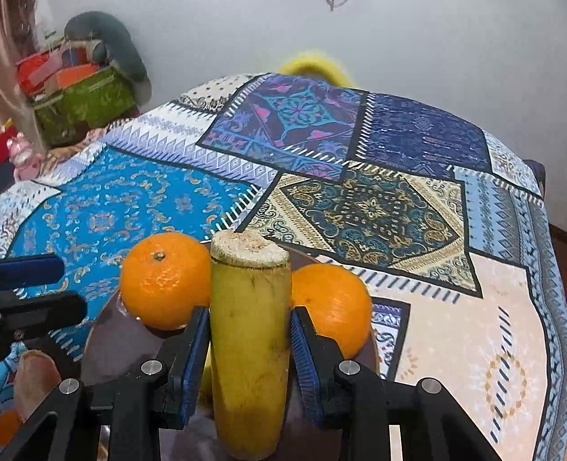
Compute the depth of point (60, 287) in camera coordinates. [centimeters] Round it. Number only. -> 19
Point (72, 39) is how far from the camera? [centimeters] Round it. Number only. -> 94
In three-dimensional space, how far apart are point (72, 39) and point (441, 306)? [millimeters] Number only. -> 1863
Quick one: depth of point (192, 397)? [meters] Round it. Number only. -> 0.07
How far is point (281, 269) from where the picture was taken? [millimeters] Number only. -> 107
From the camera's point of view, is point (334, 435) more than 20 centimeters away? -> no
